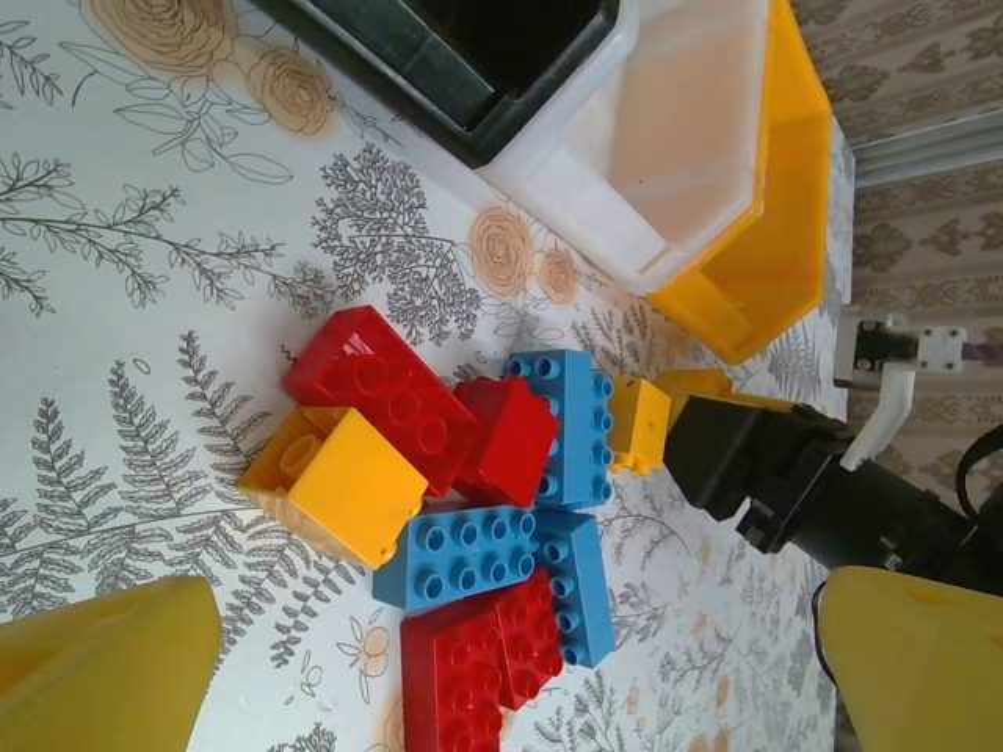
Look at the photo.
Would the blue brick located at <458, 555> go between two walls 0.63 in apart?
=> No.
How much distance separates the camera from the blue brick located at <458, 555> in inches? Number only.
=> 8.7
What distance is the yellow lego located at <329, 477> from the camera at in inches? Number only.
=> 6.7
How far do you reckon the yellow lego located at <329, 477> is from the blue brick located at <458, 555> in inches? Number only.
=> 2.8
